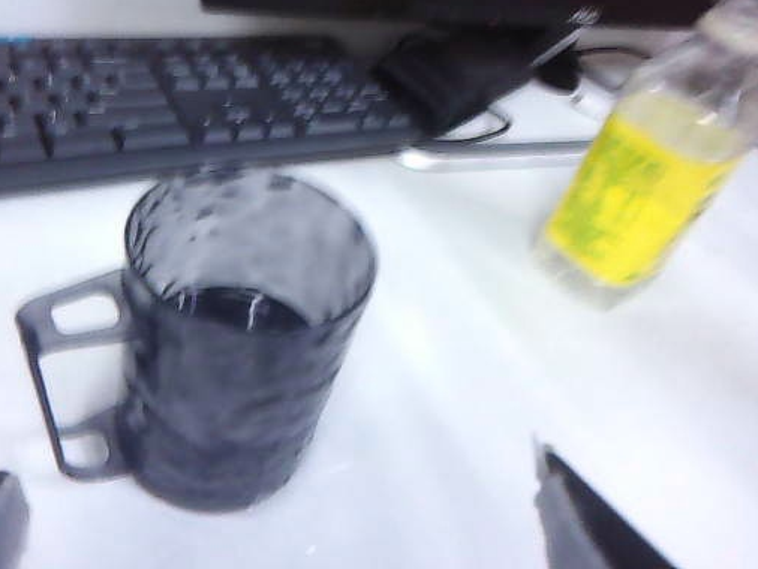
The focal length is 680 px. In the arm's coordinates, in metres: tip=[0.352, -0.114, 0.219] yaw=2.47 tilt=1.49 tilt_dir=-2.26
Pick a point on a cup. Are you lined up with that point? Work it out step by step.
Cup: pixel (243, 337)
Going straight down, the gripper lands: below the picture
Error right in the picture ≈ -0.008 m
Error up in the picture ≈ 0.071 m
Picture right, in the arm's axes = (cos(yaw), sin(yaw)) = (cos(2.47), sin(2.47)) = (-0.783, 0.622)
Picture up, in the arm's axes = (-sin(yaw), cos(yaw)) = (-0.622, -0.783)
Move = error right · picture right + error up · picture up = -0.008 · (-0.783, 0.622) + 0.071 · (-0.622, -0.783) = (-0.038, -0.061) m
Target = tip + move = (0.352, -0.114) + (-0.038, -0.061) = (0.314, -0.175) m
Length of the move = √((-0.038)² + (-0.061)²) = 0.072 m
Lined up (within 0.02 m)? 0.072 ≥ 0.02, so no
